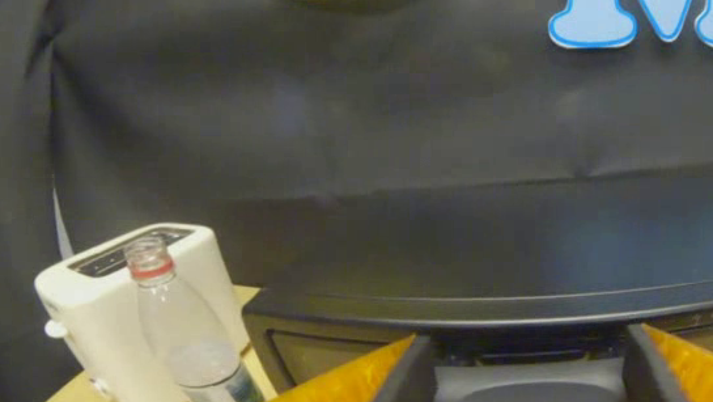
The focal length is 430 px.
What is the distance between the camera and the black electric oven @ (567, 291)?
17.1 cm
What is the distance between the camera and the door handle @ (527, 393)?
12.9 cm
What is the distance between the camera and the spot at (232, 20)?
54.2 cm
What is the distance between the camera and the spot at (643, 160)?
41.1 cm
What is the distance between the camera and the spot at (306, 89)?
52.9 cm
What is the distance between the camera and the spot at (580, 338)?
14.9 cm
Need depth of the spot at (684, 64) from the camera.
36.3 cm
